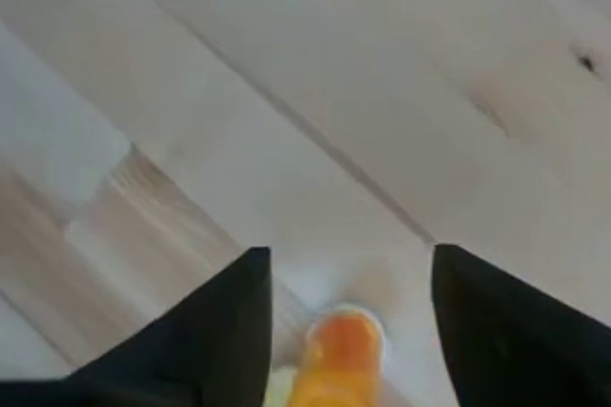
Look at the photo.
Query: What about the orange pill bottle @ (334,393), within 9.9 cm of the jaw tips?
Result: Yes
